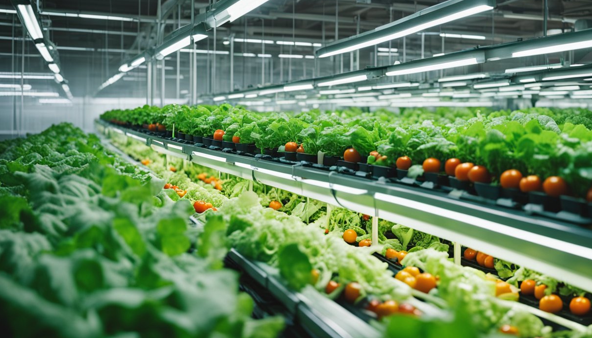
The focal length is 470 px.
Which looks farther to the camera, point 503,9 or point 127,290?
point 503,9

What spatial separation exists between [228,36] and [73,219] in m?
17.2

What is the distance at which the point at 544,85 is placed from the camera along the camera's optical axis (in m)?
11.1

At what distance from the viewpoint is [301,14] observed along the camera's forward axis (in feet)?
44.8

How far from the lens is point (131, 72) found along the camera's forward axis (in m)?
22.1

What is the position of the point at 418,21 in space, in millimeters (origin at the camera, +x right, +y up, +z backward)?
(1238, 1498, -4667)

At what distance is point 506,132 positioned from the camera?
108 inches

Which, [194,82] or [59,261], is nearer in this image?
[59,261]

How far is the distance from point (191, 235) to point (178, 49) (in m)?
5.78

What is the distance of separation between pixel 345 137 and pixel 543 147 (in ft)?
4.77

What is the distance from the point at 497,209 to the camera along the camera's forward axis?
6.83 feet

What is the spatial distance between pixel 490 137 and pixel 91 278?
197 centimetres

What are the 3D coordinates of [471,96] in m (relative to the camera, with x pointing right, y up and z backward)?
(6.95, 2.88, -18.24)

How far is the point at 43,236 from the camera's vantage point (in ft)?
6.86

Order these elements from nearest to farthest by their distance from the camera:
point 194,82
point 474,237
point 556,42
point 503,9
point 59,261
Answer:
point 59,261 < point 474,237 < point 556,42 < point 194,82 < point 503,9

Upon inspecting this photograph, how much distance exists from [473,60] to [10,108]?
1498 centimetres

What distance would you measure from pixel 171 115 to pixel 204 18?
217 centimetres

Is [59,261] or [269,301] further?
[269,301]

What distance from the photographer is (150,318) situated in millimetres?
1461

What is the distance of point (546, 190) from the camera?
2.02 metres

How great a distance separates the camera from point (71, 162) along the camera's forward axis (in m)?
4.30

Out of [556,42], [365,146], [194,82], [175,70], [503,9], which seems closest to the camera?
[365,146]

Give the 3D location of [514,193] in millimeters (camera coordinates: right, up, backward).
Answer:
(1014, -115, -2144)
